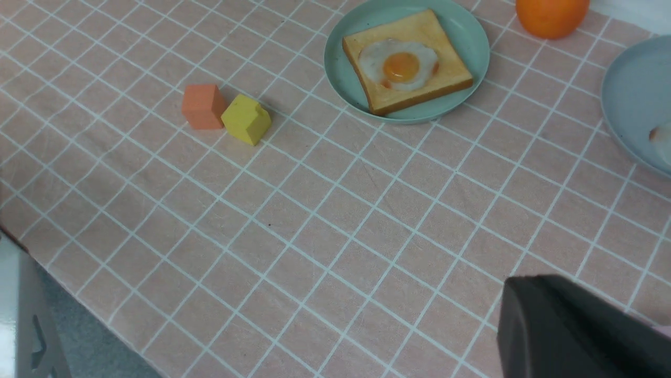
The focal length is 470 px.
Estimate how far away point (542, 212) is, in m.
0.47
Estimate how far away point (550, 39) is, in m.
0.56
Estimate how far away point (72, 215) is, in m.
0.51
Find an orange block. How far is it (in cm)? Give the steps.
Position in the image: (203, 104)
Endpoints: (204, 84), (204, 129)
Size in pixels = 129 − 84 = 45 px
True size ≈ 5.0 cm
Distance = focal length × true size / size in pixels = 470 × 5.0 / 45 = 52.2 cm
